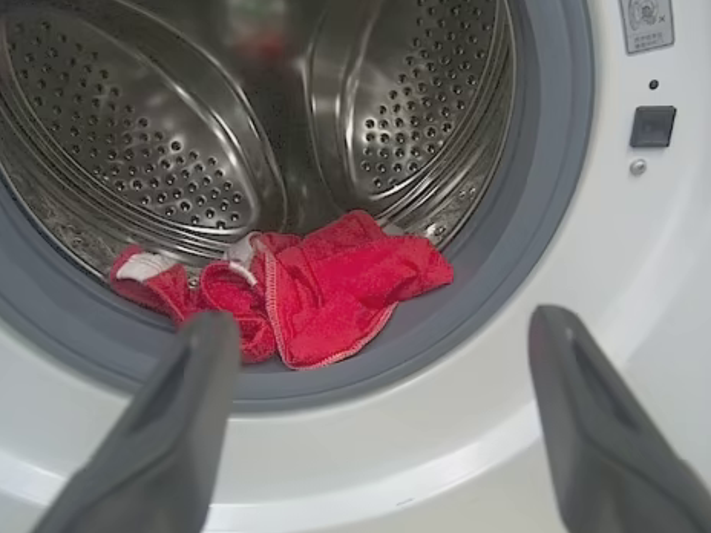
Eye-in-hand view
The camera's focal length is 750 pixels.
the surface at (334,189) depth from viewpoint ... 74cm.
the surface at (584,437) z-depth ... 8cm.
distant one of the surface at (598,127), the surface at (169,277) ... The surface at (169,277).
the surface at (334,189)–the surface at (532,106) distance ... 37cm.
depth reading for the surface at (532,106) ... 39cm.
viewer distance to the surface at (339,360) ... 44cm.
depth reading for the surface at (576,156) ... 39cm.
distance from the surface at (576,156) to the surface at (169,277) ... 25cm.
